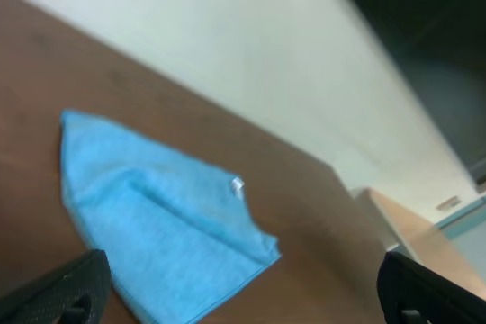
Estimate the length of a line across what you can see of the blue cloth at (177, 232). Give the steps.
Real span ≈ 26.6 cm
Edges: (103, 118), (222, 302)
Span in the image = √((222 - 103)² + (302 - 118)²) = 219 px
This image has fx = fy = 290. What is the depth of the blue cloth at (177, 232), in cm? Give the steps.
Depth = focal length · real span / span in the image = 290 · 26.6 / 219 = 35.2 cm
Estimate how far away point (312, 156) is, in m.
1.029
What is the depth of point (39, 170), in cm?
28.2
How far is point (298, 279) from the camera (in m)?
0.473
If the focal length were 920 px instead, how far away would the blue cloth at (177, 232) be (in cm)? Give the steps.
Depth = focal length · real span / span in the image = 920 · 26.6 / 219 = 111.7 cm
